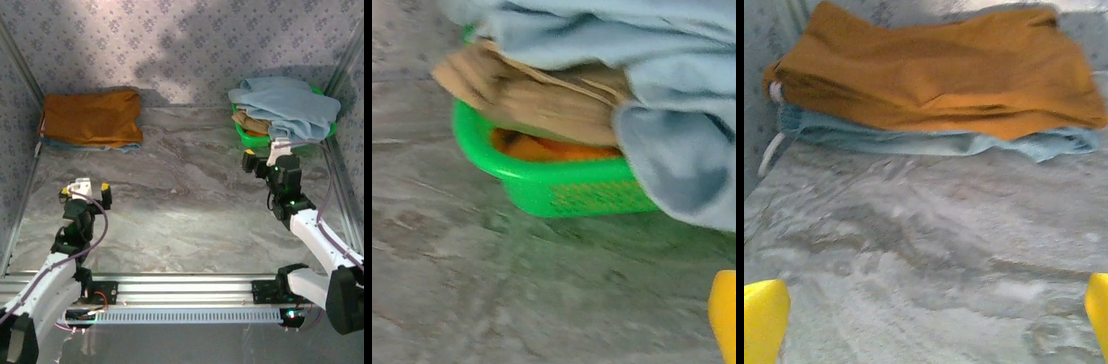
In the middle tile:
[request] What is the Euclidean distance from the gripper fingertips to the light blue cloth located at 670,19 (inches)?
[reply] 8.0
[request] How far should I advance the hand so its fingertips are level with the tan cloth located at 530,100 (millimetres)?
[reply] 216
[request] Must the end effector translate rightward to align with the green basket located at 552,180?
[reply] Yes
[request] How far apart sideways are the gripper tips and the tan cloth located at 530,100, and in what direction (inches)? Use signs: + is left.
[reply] -0.9
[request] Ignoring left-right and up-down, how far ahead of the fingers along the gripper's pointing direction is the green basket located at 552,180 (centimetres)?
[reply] 16.0
